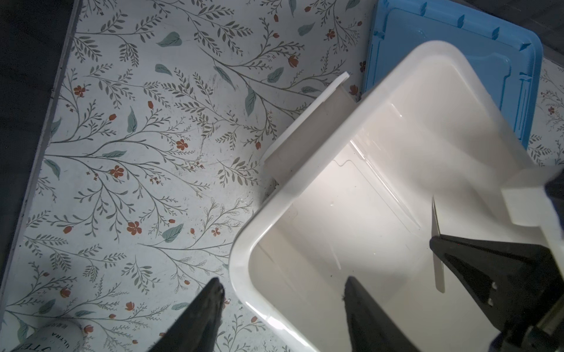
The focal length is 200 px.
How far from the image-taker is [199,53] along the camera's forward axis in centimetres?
28.0

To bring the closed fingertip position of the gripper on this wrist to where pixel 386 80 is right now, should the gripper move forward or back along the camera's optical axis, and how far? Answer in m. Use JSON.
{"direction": "forward", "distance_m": 0.049}

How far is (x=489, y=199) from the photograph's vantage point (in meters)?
0.21

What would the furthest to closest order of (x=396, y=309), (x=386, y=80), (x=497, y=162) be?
1. (x=396, y=309)
2. (x=497, y=162)
3. (x=386, y=80)

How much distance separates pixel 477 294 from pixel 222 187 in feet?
1.00

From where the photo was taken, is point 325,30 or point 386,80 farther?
point 325,30

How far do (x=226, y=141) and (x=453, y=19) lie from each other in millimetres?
427

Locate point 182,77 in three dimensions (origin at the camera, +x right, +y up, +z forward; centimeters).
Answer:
(-14.1, 12.9, 27.8)

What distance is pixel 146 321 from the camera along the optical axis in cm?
28.4

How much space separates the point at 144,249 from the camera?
28.0 centimetres

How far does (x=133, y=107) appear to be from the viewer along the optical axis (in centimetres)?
27.0

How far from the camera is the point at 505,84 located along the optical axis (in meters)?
0.36

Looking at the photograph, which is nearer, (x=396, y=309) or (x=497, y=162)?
(x=497, y=162)

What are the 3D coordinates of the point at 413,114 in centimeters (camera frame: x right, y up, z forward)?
(13.8, 6.0, 20.8)

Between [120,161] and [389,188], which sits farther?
[389,188]

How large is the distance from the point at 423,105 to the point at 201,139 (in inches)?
10.65

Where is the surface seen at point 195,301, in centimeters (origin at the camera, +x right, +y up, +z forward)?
(-3.4, -4.6, 7.7)

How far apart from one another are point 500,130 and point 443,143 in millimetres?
46

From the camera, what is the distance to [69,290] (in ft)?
0.87

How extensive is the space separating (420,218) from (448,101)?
0.802 feet

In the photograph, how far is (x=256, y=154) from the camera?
0.30 m

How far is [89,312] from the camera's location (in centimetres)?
27.1

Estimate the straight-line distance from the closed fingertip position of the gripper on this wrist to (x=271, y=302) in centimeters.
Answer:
5.7

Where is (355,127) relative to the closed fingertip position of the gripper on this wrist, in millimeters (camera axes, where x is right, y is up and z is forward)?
(53, 83, 47)

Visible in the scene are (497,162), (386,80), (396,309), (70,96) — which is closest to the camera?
(386,80)

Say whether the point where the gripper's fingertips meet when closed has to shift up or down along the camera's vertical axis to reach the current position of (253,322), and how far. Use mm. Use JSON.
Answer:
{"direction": "down", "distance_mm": 165}

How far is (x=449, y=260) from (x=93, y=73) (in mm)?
476
